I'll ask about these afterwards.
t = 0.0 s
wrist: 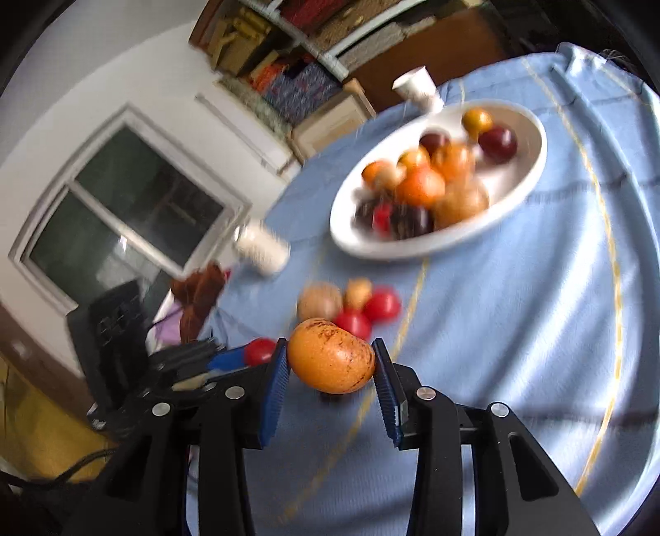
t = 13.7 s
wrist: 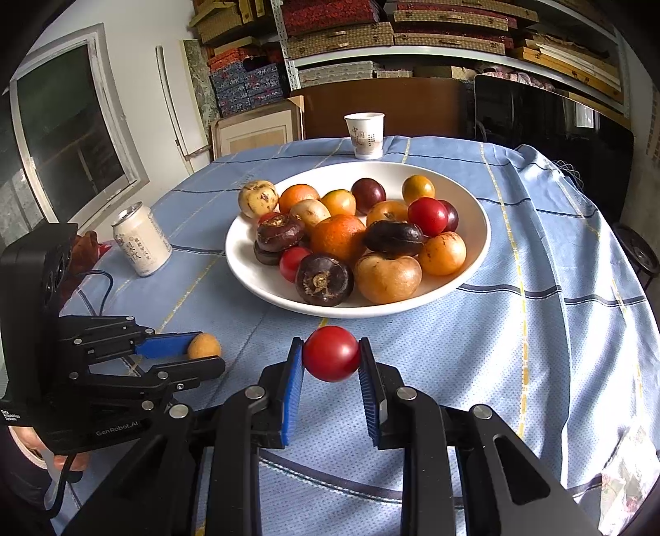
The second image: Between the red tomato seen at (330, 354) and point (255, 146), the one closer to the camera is the red tomato seen at (330, 354).
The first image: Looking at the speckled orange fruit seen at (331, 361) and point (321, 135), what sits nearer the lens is the speckled orange fruit seen at (331, 361).
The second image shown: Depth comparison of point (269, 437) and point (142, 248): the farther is point (142, 248).
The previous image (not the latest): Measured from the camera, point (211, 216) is 1429 mm away.
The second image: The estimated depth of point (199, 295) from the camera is 239 mm.
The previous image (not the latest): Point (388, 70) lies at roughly 922 mm from the camera.
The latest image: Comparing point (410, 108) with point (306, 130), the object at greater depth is point (306, 130).
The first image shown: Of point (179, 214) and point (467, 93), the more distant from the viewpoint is point (179, 214).
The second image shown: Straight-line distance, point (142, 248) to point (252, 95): 1476 mm.
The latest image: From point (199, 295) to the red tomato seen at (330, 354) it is 189 mm.
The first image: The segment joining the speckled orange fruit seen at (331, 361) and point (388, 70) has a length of 1392 mm.
